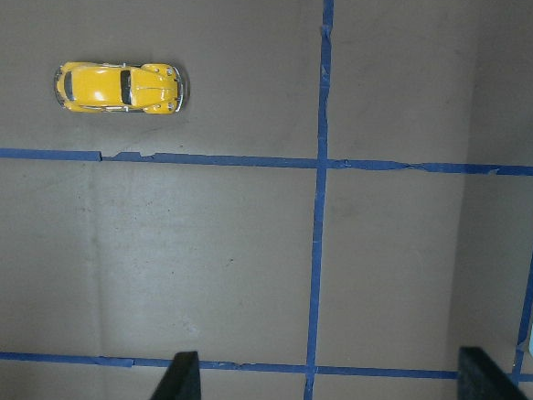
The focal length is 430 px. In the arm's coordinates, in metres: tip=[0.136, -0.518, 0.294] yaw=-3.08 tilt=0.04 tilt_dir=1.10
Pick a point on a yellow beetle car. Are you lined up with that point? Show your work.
Yellow beetle car: at (88, 87)
Going straight down, the gripper lands at: (311, 219)
Gap right in the picture ≈ -0.211 m
Gap up in the picture ≈ 0.139 m
Picture right, in the arm's axes = (cos(yaw), sin(yaw)) = (cos(-3.08), sin(-3.08)) = (-0.998, -0.062)
Picture up, in the arm's axes = (-sin(yaw), cos(yaw)) = (0.062, -0.998)
Move = gap right × picture right + gap up × picture up = -0.211 × (-0.998, -0.062) + 0.139 × (0.062, -0.998) = (0.219, -0.126) m
Goal = tip + move = (0.136, -0.518) + (0.219, -0.126) = (0.355, -0.644) m
Distance to move = √(0.219² + (-0.126)²) = 0.253 m
Lined up (within 0.02 m)? 0.253 ≥ 0.02, so no
